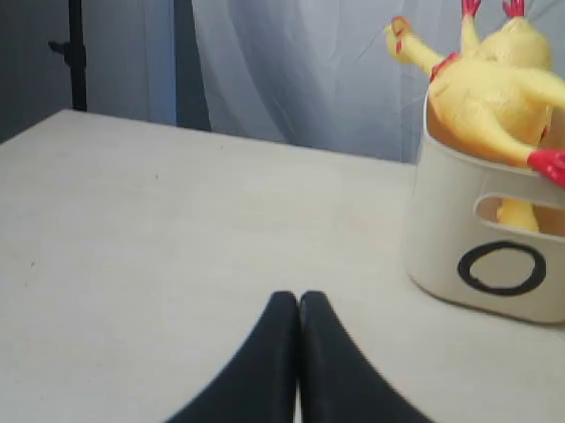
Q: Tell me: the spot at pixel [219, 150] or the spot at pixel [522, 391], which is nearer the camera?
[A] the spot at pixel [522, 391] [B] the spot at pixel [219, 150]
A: [A]
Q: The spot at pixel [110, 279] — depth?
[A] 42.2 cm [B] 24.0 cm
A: [A]
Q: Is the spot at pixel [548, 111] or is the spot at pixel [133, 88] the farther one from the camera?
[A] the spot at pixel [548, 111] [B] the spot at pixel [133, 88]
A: [B]
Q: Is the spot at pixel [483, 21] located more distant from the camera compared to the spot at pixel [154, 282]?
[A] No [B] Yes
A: [B]
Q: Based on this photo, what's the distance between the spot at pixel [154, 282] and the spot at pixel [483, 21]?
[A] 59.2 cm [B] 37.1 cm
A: [A]
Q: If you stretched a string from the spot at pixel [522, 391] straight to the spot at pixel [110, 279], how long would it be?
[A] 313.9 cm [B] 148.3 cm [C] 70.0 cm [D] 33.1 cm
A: [D]
